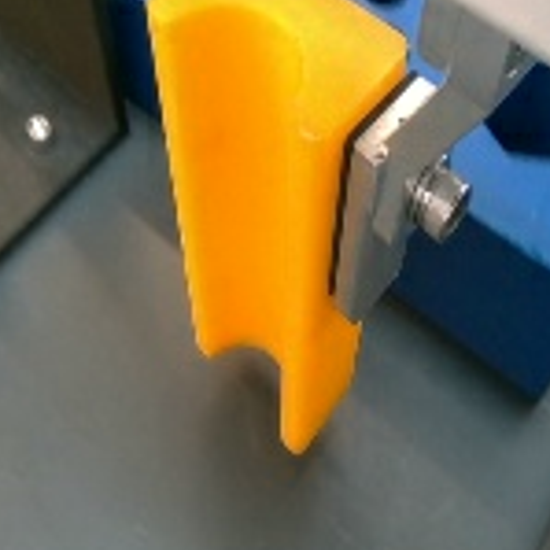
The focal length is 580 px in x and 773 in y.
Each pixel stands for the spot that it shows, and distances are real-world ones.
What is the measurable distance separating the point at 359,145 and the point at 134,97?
187 millimetres

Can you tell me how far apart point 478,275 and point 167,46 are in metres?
0.12

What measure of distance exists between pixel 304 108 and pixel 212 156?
43mm

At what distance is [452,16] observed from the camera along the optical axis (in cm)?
9.8

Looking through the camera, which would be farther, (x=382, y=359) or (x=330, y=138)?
(x=382, y=359)

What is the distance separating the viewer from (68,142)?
0.829 ft

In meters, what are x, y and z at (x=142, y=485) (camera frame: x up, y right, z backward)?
(-0.054, -0.045, -0.192)

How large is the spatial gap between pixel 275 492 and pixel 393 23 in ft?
0.45

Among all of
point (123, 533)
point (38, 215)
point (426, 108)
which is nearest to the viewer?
point (426, 108)

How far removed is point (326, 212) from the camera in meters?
0.12

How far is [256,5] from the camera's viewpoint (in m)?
0.12

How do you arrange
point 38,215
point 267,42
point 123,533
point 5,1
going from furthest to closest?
point 5,1 > point 38,215 > point 123,533 > point 267,42

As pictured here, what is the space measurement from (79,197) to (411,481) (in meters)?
0.16

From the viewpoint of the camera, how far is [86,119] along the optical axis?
0.26 metres

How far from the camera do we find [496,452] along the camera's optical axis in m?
0.20

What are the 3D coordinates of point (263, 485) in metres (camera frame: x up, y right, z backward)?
(-0.054, -0.004, -0.193)

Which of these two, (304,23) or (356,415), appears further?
(356,415)

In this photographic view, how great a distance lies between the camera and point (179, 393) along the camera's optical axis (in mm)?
208

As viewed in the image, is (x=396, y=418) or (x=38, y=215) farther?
(x=38, y=215)

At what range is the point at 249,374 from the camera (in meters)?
0.21

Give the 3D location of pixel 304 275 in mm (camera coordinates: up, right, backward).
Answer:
(0, 7, -130)

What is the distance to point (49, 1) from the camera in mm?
237
